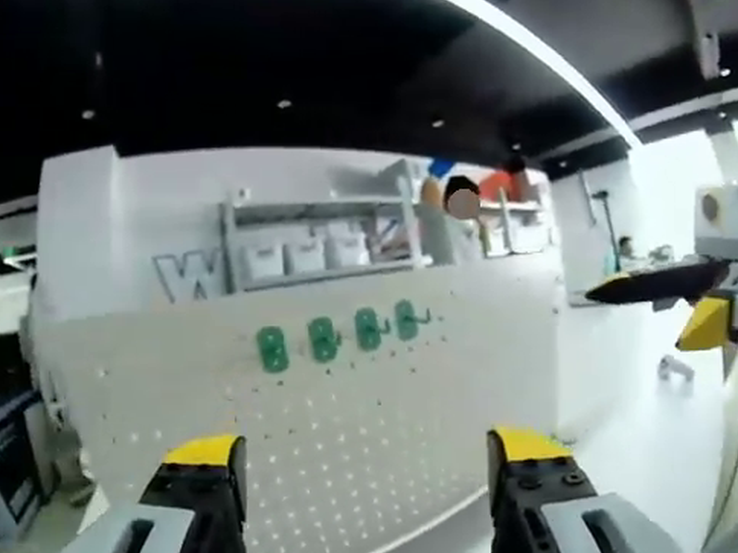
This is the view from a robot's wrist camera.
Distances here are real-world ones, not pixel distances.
How much is the distance from point (x=561, y=402) to point (x=253, y=238)? Tell me briefly.
roughly 2.5m
Is the gap between the camera and point (x=253, y=238) smaller than 5.2m?
Yes.
I need to know if point (x=96, y=203) is closer than 3m to the camera.
Yes.
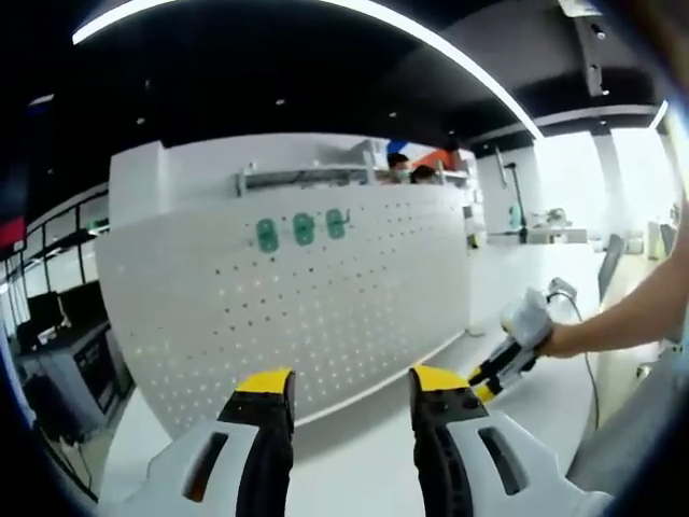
How much is the distance from point (x=240, y=366) to point (x=477, y=354)? Tell me briefly.
roughly 0.5m
Is the gap between the camera and point (x=244, y=326) smaller than 0.5m?
Yes.
I need to know if point (x=487, y=189) is closer than 6.1m to the camera.
Yes.
